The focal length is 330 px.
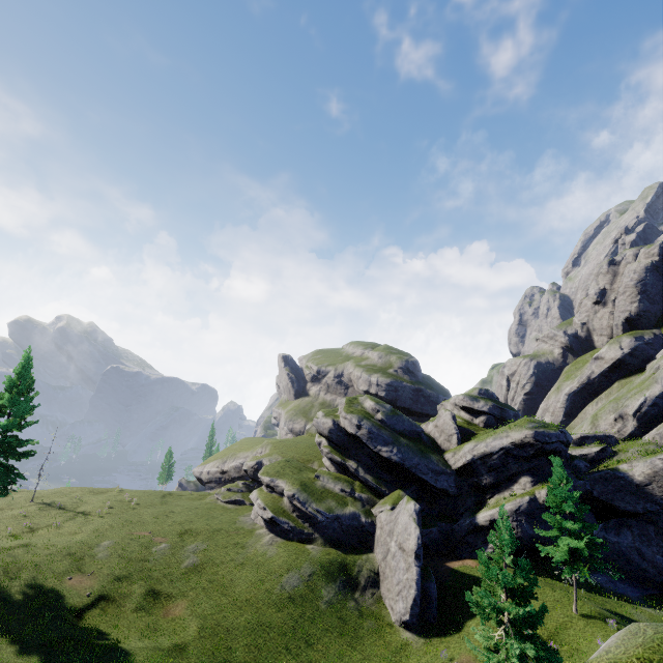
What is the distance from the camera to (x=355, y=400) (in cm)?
4444

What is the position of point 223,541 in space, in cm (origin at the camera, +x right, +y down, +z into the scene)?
(-1088, 2108, 3331)

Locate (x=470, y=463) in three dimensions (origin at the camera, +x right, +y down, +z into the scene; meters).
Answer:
(14.71, 13.95, 35.00)

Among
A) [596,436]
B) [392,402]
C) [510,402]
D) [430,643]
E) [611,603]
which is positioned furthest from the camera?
[510,402]

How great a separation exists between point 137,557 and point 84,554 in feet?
13.4

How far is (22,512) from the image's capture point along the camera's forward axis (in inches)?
1371

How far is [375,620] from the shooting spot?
26.8 m

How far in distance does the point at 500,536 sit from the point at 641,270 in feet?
244

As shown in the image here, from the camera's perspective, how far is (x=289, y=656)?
22562mm

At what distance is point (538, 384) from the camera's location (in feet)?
225

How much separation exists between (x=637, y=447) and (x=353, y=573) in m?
32.1

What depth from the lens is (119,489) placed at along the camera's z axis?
147ft

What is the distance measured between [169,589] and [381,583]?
1796 cm

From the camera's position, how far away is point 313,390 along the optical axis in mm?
75125

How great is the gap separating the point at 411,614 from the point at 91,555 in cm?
2666

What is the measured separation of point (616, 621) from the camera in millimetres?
22922

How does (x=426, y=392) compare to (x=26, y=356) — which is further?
(x=426, y=392)

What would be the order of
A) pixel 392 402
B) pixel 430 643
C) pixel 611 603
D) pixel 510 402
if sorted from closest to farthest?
1. pixel 430 643
2. pixel 611 603
3. pixel 392 402
4. pixel 510 402

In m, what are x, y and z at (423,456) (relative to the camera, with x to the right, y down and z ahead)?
(10.22, 13.92, 36.97)

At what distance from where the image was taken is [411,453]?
37.0 metres

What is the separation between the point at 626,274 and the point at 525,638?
3021 inches

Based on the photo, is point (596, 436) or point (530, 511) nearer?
point (530, 511)

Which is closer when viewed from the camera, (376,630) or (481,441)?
(376,630)
